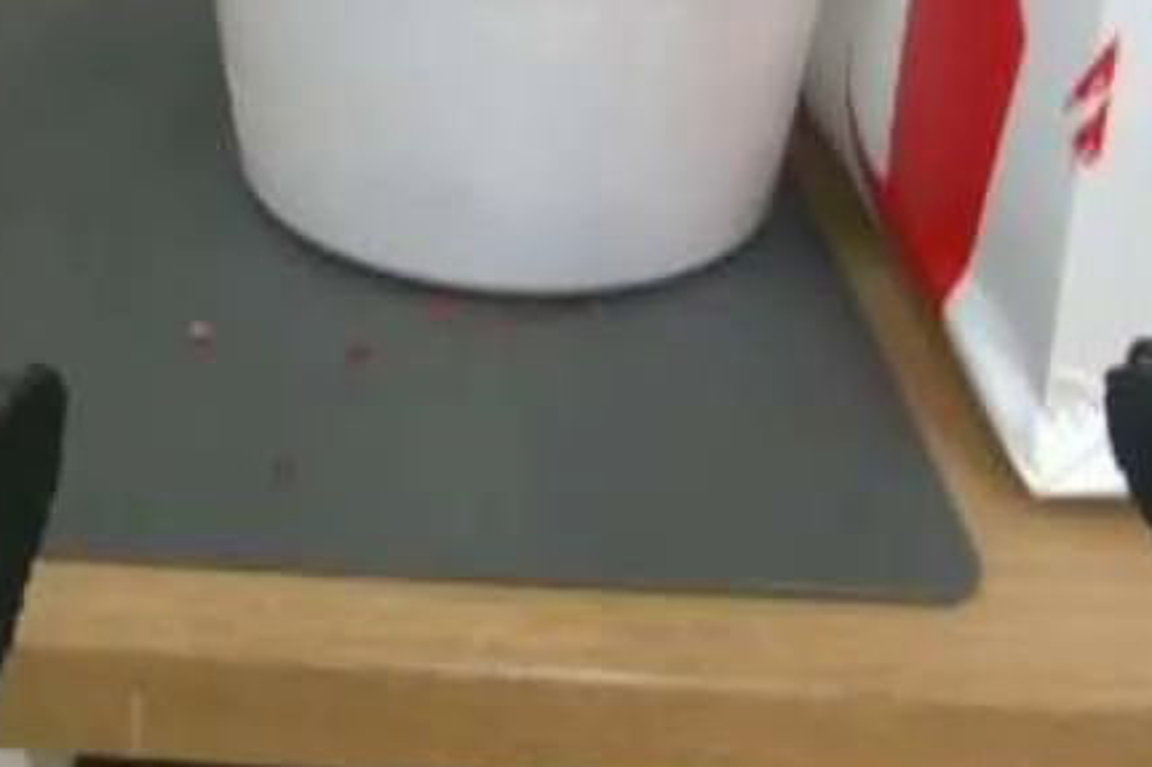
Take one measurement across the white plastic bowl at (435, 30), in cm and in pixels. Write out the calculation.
Actual size ≈ 18.2 cm
Endpoints: (220, 30), (811, 30)
Apparent size = 811 - 220 = 591 px
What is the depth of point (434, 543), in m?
0.30
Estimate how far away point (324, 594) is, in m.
0.28
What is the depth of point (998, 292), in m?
0.33
